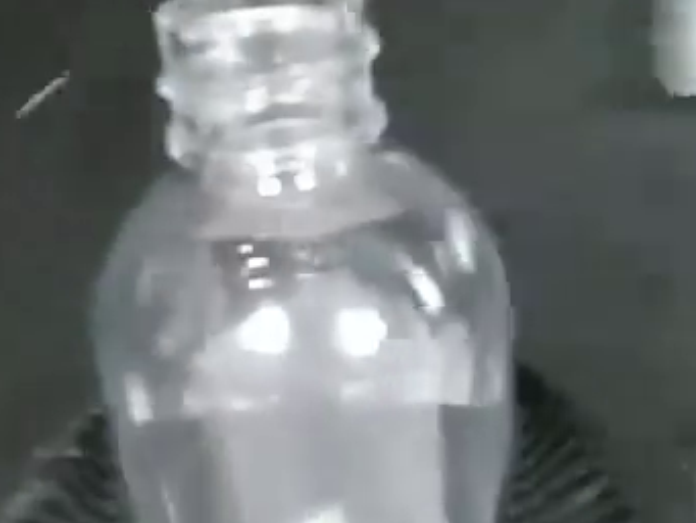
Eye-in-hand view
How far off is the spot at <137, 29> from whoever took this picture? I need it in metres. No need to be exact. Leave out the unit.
0.11
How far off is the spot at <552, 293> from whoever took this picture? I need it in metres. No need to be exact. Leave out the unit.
0.13
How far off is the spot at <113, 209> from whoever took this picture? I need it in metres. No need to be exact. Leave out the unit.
0.12
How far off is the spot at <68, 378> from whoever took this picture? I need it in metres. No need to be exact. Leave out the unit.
0.13
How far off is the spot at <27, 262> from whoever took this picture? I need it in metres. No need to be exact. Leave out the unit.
0.13
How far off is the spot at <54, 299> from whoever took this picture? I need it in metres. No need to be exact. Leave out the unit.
0.13
